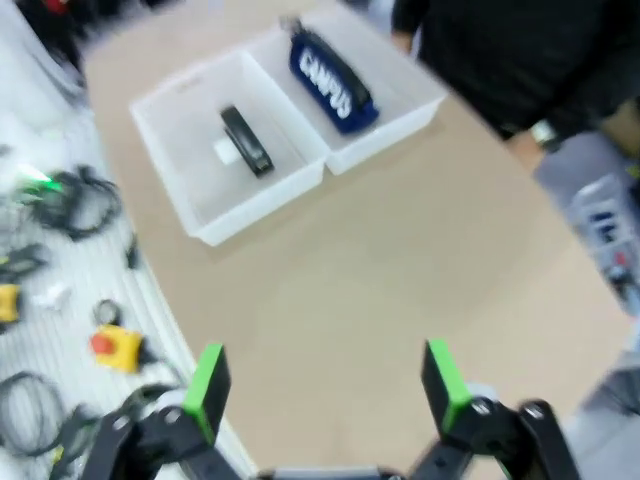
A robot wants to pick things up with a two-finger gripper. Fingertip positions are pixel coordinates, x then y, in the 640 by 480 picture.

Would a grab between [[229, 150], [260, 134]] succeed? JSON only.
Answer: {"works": true}

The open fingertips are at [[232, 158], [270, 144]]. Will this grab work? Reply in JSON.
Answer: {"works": true}

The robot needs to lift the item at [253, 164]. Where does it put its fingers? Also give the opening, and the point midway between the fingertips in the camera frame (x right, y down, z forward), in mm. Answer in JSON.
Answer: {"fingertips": [[232, 153], [260, 136]], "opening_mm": 53, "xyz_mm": [-116, -159, 545]}

